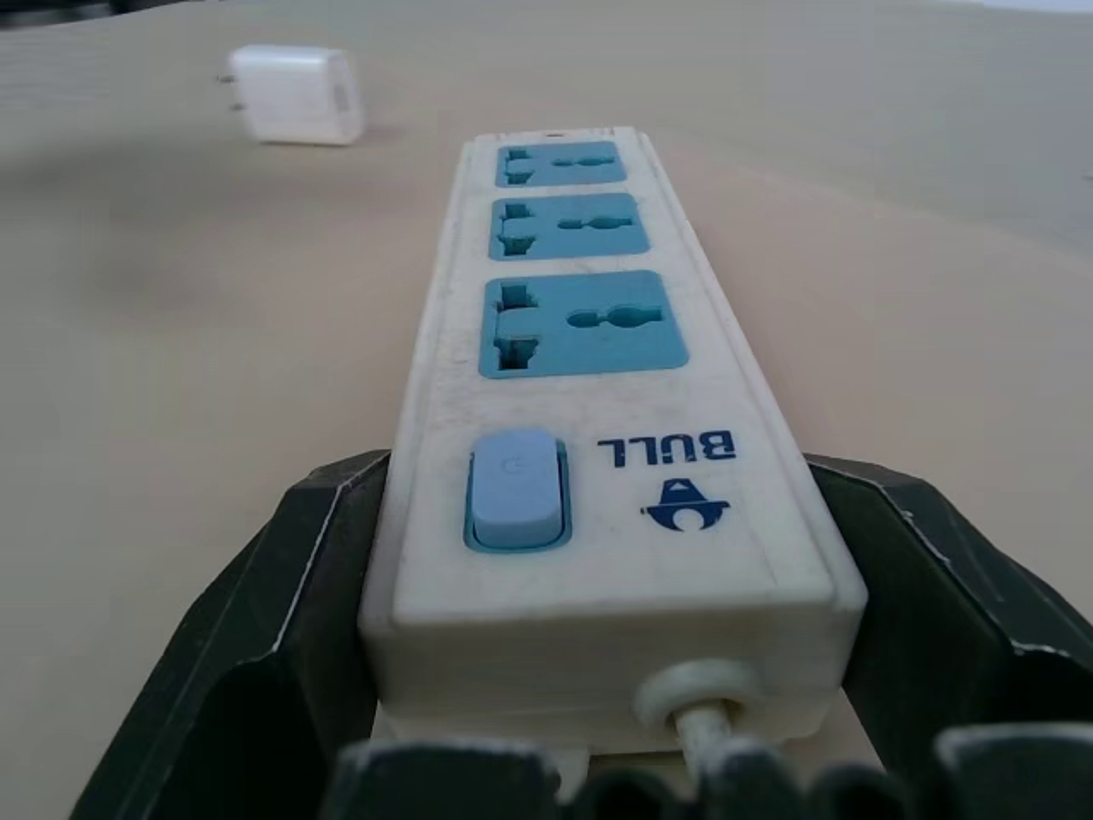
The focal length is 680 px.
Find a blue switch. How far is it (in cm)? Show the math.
Pixel: (518, 494)
Opposite edges: (470, 492), (564, 488)
Size in the image = √((564 − 470)² + (492 − 488)²) = 94 px
Physical size ≈ 1.1 cm
Depth = focal length × physical size / size in the image = 680 × 1.1 / 94 = 8.0 cm
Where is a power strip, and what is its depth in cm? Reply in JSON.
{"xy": [608, 554], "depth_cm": 7.4}
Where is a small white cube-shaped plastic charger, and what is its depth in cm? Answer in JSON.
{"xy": [316, 77], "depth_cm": 25.6}
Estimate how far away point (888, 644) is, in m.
0.07
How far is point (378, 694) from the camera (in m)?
0.07
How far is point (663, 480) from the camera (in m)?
0.08
